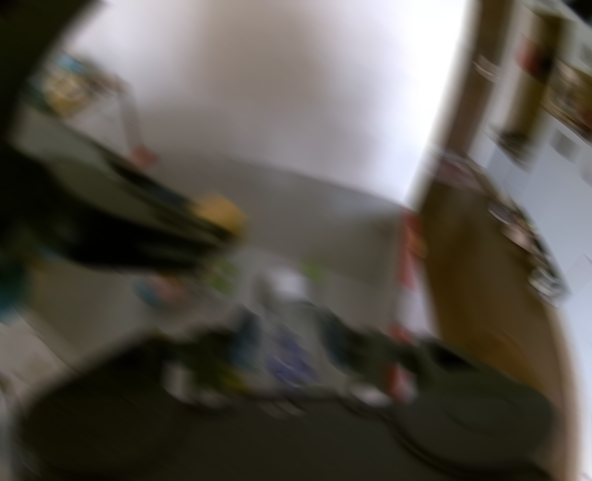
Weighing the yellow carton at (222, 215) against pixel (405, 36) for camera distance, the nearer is the yellow carton at (222, 215).
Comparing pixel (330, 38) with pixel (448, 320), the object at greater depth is pixel (448, 320).
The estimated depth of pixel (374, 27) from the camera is 25 inches.
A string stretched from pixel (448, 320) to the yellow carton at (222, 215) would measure 51 inches.
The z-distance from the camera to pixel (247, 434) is 2 inches.
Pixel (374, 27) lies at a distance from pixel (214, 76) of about 23 inches.
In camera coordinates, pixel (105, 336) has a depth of 9 inches.
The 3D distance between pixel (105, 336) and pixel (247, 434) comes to 10 inches.
